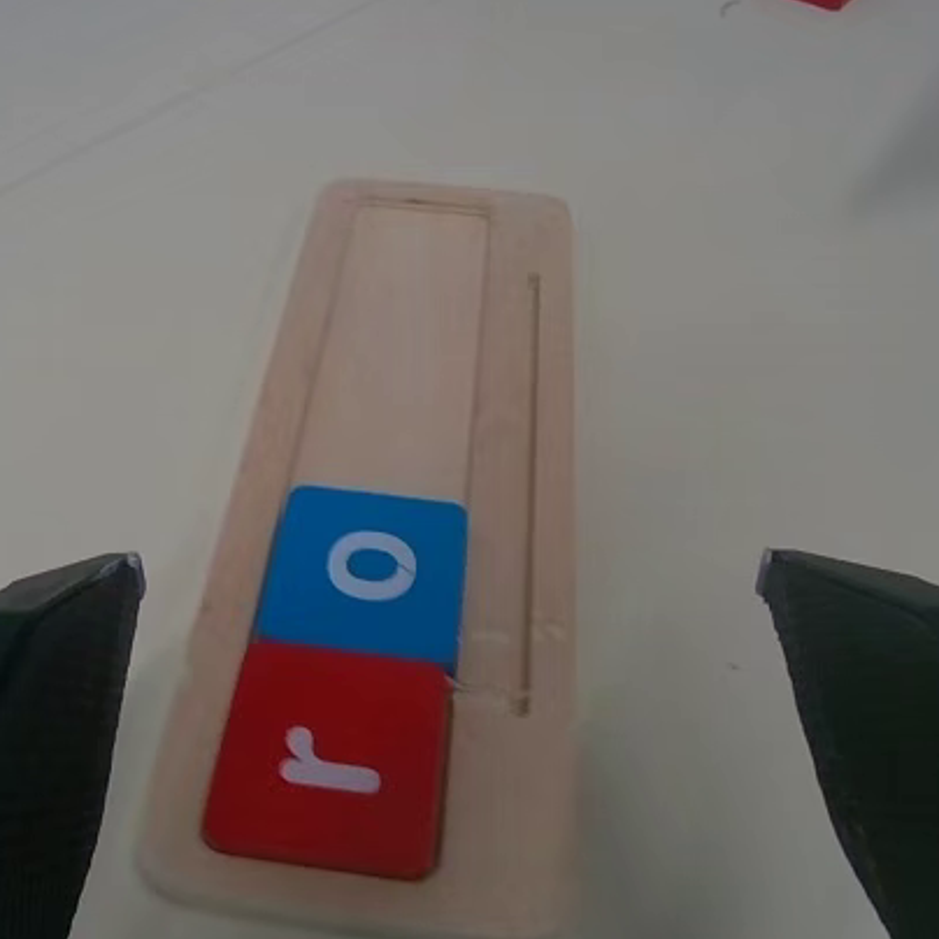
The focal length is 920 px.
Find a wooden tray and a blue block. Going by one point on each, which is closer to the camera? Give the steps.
Wooden tray: at (421, 373), depth ≈ 18.3 cm
Blue block: at (366, 575), depth ≈ 13.9 cm
Comparison: 13.9 < 18.3
Answer: blue block
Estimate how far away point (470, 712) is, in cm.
13.1
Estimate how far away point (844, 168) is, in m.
0.250
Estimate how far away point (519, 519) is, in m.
0.158
